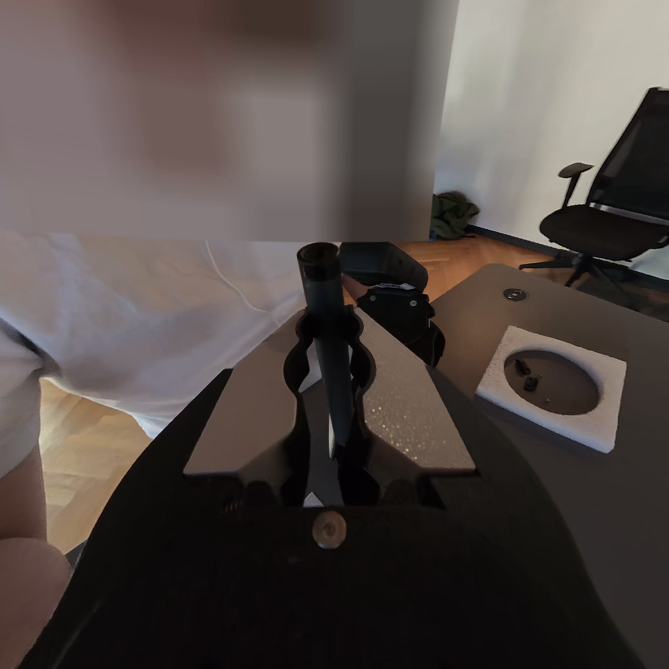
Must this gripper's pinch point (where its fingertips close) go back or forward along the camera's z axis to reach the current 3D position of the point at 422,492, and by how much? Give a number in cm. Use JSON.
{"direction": "back", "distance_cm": 9.0}

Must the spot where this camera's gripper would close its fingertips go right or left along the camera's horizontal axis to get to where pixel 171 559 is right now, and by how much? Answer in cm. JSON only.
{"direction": "left", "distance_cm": 2.5}

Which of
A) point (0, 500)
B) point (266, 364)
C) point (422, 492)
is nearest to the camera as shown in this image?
point (422, 492)

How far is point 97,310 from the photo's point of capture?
215mm

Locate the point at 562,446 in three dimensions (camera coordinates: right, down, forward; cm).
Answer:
(21.6, 10.6, 26.6)

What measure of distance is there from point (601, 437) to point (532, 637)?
309 mm

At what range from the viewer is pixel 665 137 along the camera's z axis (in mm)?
1463

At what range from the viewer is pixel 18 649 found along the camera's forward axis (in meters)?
0.124

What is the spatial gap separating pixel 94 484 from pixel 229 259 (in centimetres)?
178.4

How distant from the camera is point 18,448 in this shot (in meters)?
0.186

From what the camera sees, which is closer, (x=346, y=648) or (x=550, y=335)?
(x=346, y=648)

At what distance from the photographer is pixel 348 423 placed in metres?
0.169

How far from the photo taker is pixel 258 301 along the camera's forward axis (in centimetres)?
30.5

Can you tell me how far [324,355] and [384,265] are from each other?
0.285ft

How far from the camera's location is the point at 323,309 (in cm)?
11.7

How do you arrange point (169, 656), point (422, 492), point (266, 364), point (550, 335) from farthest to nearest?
point (550, 335), point (266, 364), point (422, 492), point (169, 656)

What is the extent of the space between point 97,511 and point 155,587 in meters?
1.843

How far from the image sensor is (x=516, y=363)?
337 millimetres

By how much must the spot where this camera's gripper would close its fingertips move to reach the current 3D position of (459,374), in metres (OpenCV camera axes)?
(0.153, 0.061, 0.185)

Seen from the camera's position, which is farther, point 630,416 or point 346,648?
point 630,416

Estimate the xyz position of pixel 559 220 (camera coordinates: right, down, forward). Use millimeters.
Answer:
(1384, -700, 1727)

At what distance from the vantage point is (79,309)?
206mm

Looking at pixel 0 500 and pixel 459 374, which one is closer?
pixel 0 500

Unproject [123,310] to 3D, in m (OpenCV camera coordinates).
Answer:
(-0.172, -0.020, 0.228)

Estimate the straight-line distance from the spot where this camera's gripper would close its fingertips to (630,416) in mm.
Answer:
332

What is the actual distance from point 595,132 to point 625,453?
7.811ft

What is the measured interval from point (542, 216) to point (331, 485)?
2.703 m
